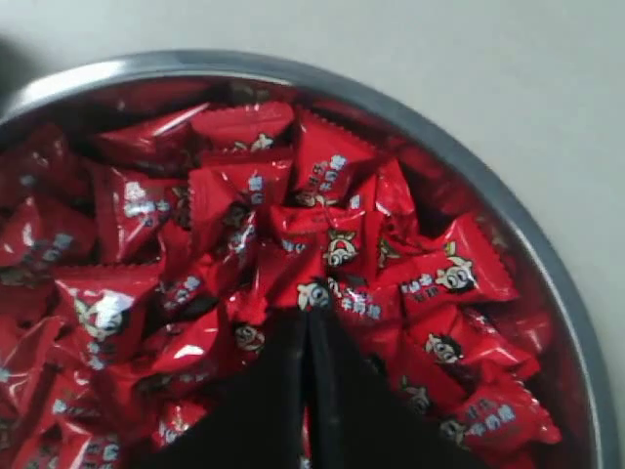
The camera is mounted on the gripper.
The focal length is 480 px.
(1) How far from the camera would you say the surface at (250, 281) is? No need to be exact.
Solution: around 16 cm
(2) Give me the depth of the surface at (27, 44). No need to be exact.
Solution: around 18 cm
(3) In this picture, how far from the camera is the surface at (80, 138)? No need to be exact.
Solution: around 15 cm
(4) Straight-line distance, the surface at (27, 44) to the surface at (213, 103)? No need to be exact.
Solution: around 8 cm
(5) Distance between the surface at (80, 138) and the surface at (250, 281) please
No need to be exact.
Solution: around 7 cm
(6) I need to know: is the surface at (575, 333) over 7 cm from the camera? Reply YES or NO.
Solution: YES
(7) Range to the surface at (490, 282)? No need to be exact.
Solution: around 15 cm
